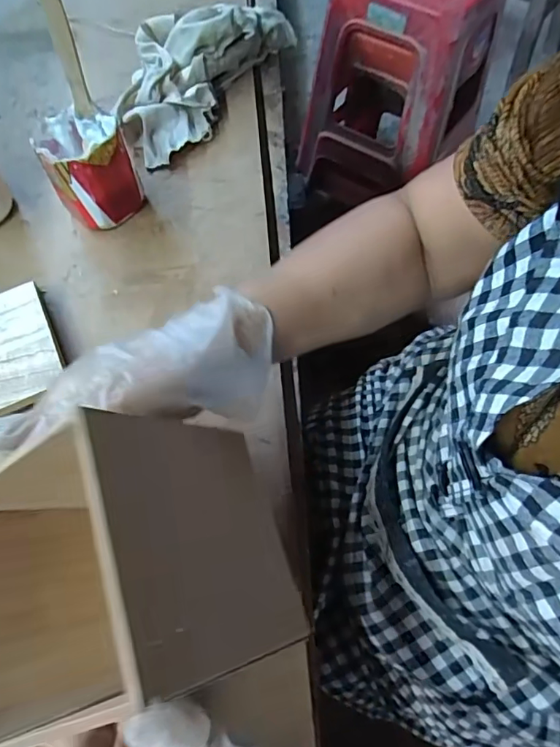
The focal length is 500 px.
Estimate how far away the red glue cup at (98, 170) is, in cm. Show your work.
Edges: (63, 111), (120, 225)
True size ≈ 11.2 cm
Size in the image = √((120 - 63)² + (225 - 111)²) = 127 px
Distance = focal length × true size / size in the image = 500 × 11.2 / 127 = 44.1 cm
